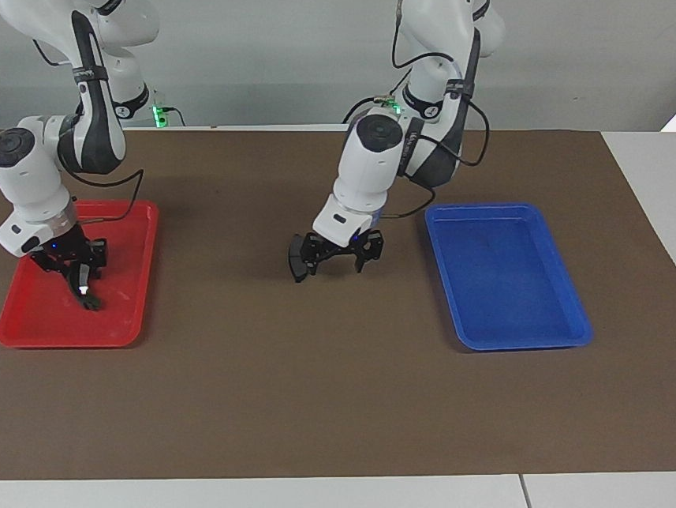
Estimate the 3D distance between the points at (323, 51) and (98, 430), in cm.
146.2
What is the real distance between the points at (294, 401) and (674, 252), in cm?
89.3
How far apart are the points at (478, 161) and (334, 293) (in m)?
0.52
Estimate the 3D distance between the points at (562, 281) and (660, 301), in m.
0.20
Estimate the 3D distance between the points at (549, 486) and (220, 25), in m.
1.57
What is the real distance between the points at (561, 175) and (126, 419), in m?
1.10
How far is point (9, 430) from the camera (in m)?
0.82
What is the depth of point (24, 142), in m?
0.71
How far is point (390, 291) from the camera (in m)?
0.98
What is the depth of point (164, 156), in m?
1.18
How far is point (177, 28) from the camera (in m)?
1.69
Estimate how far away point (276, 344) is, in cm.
91.4
